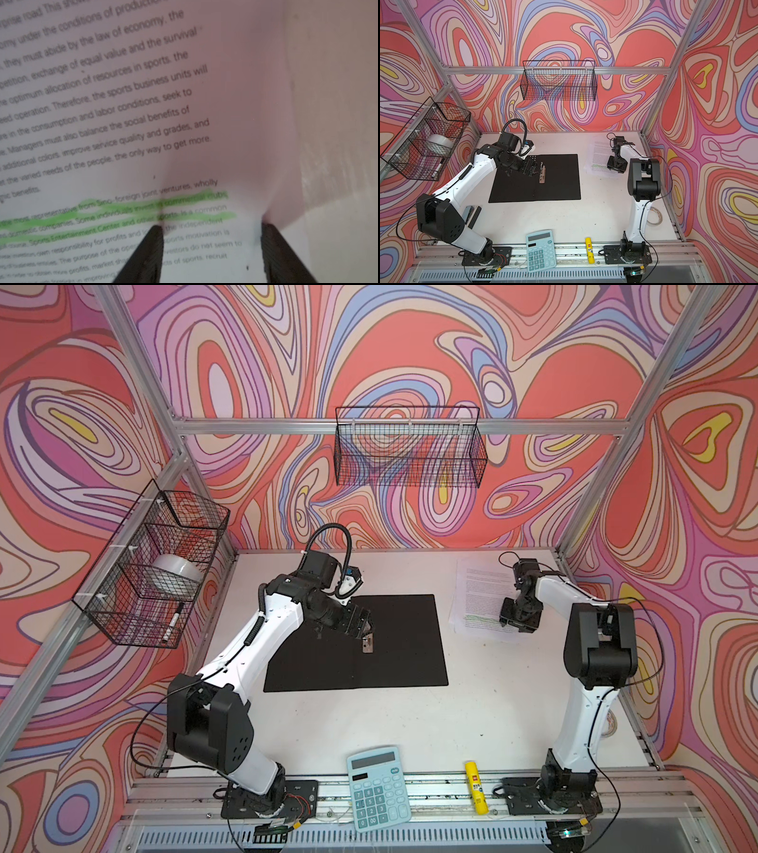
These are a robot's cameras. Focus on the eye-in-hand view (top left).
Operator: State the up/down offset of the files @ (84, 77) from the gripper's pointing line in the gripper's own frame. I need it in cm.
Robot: 6.4 centimeters up
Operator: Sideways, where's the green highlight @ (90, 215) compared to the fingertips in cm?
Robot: 5.6 centimeters left
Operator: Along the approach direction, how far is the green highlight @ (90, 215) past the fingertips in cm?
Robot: 0.9 centimeters
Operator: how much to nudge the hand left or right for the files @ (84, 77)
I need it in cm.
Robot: 4.7 centimeters left
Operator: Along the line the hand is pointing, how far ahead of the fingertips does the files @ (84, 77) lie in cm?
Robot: 1.7 centimeters
